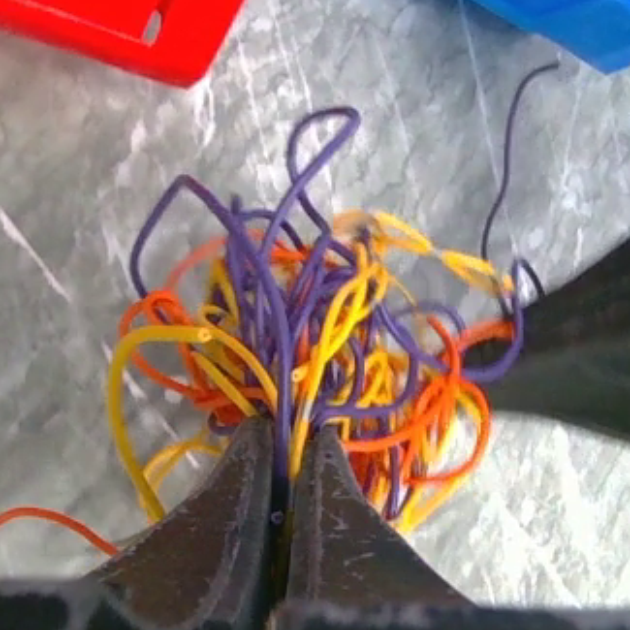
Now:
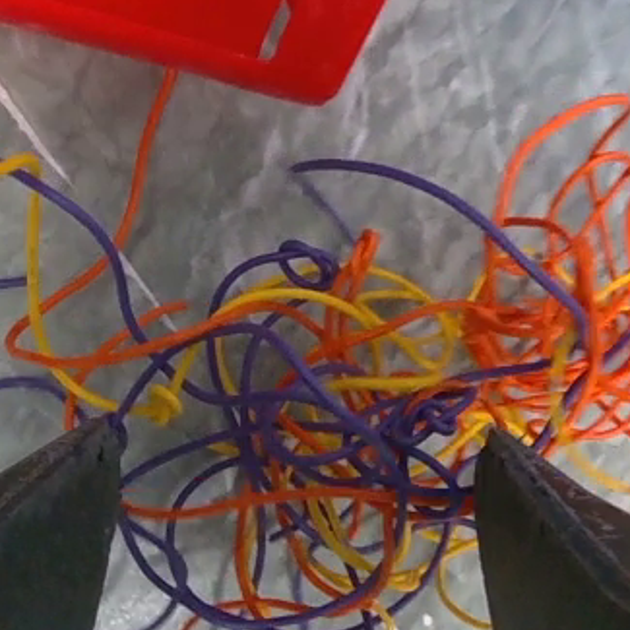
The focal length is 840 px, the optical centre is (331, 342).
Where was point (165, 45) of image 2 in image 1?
[65, 27]
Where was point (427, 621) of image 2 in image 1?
hidden
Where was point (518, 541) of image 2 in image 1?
on the gripper
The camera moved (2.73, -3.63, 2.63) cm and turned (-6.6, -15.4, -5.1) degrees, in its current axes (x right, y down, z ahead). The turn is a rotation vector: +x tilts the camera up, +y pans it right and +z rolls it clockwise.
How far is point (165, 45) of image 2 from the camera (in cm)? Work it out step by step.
Match in image 1: (65, 27)
Lens distortion: small
With the camera's turn undone = (65, 27) rotated by (6.6, 15.4, 5.1) degrees = (325, -85)
Parallax in x = 325 − 165 = 160 px
Pixels from centre = 325 − 331 = -6 px
Depth = (focal length × move right − pixels from centre × move ahead) / parallax = (840 × 2.73 − (-6) × 2.63) / 160 = (2293.2 − (-15.78)) / 160 = 2308.98 / 160 = 14.4 cm
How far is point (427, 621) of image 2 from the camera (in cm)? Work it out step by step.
Match in image 1: hidden, so can't triangulate
Depth ≈ 21.3 cm
